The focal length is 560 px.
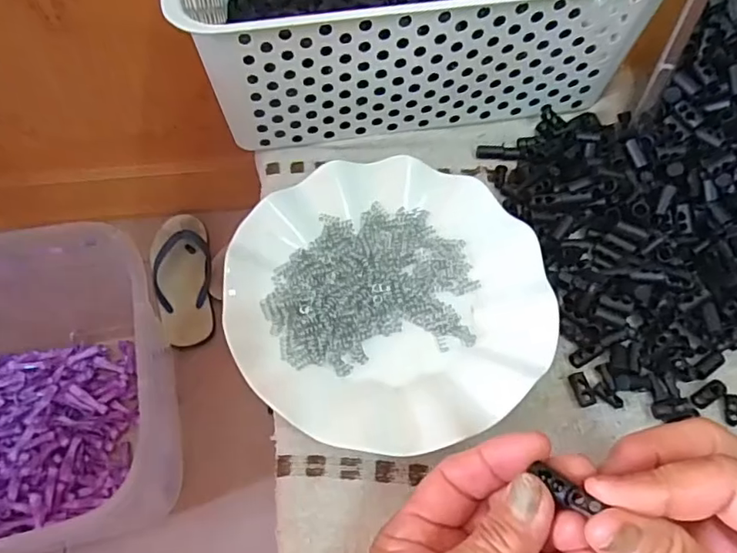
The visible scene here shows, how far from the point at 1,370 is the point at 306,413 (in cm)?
68.6

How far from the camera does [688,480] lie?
0.661ft

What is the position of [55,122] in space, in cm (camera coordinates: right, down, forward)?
(-44.2, -21.7, 76.9)

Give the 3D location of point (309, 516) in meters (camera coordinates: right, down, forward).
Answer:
(-0.030, 0.122, 0.284)

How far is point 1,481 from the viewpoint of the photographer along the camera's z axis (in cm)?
69.5

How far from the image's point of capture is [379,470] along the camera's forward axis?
296 millimetres

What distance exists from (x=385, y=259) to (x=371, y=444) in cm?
11.5

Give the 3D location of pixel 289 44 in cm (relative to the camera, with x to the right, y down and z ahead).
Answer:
(-4.5, -13.1, 31.4)

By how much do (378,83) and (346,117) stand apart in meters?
0.036

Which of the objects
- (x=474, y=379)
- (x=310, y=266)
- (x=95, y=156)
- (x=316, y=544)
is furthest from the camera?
(x=95, y=156)

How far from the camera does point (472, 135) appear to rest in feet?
1.320

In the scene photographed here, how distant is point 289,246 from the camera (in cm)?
34.7

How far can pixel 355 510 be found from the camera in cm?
28.7

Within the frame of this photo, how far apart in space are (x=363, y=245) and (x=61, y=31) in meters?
0.523

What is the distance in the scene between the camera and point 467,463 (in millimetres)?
241

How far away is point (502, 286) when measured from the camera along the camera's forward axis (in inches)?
13.30

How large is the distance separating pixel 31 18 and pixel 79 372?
46.2cm

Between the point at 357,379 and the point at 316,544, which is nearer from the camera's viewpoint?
the point at 316,544

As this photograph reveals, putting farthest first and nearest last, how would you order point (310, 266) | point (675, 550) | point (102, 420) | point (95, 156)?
point (95, 156)
point (102, 420)
point (310, 266)
point (675, 550)

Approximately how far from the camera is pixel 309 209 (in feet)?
1.173

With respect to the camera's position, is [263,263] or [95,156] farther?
[95,156]

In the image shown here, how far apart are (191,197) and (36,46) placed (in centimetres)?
33.1
